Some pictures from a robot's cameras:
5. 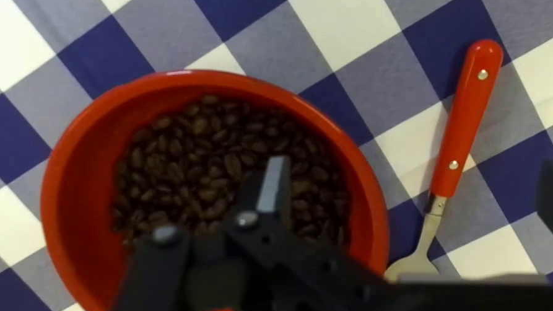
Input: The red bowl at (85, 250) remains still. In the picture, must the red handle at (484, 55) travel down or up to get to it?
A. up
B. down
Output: B
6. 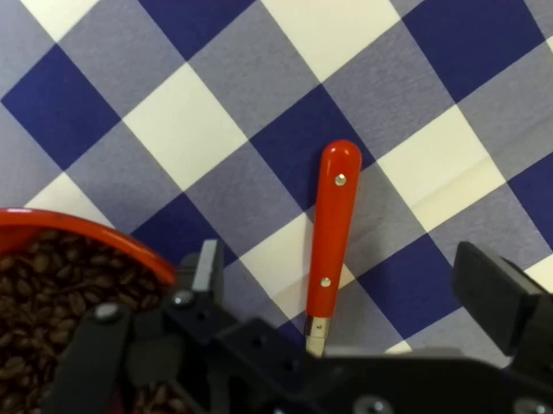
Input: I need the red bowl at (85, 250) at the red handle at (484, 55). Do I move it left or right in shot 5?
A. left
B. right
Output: B
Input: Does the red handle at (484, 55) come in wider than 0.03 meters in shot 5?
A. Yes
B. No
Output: B
